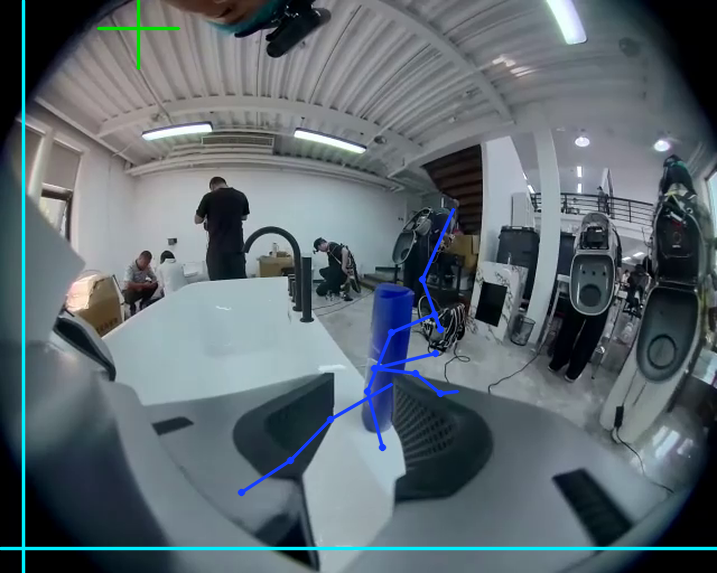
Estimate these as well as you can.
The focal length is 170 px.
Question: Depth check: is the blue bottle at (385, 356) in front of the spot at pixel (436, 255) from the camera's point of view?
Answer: Yes.

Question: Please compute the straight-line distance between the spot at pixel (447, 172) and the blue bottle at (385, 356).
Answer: 13.3ft or so.

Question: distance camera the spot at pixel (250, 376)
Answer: Its depth is about 2.7ft.

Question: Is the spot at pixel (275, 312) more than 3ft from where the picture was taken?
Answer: Yes.

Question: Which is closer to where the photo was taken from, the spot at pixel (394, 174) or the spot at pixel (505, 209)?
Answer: The spot at pixel (505, 209) is nearer.

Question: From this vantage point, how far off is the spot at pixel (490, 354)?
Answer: 4.3ft or so.

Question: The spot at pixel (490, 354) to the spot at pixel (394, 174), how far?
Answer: Somewhere around 12.6ft.

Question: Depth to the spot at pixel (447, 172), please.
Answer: The depth is 9.3ft.

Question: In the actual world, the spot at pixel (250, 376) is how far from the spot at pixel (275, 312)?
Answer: My estimate is 1.6ft.

